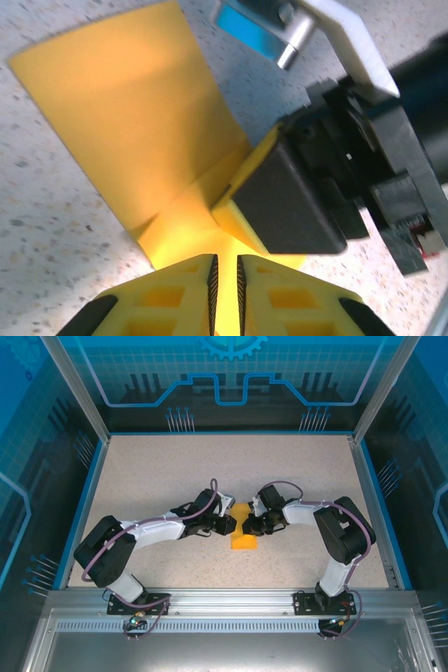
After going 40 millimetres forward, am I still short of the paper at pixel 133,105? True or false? True
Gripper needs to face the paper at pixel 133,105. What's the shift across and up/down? Left by 53 millimetres / up by 35 millimetres
